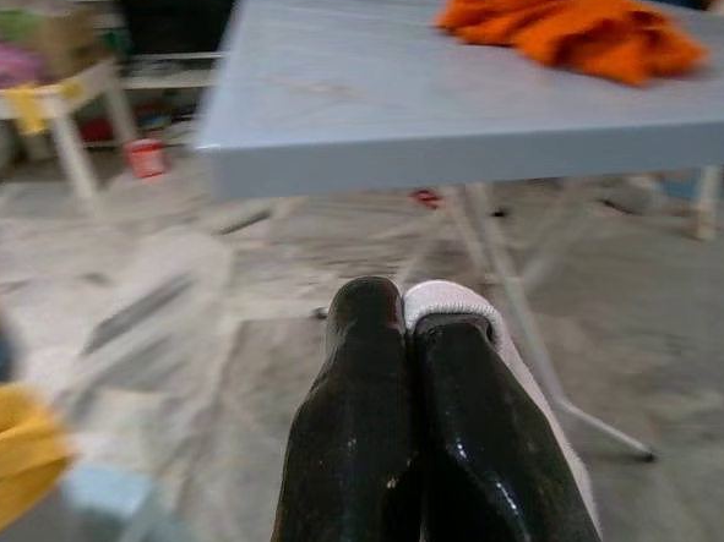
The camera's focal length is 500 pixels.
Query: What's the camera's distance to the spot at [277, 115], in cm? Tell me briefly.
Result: 40.5 centimetres or so.
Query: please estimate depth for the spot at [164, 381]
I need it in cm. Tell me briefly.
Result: Estimated at 115.7 centimetres.
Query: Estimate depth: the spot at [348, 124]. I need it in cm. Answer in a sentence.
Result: It's about 38.7 centimetres away.
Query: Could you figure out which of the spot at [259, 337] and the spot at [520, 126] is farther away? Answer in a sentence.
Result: The more distant is the spot at [259, 337].
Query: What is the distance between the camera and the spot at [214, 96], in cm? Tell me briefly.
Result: Approximately 44.9 centimetres.
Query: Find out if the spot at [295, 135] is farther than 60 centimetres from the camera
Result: No
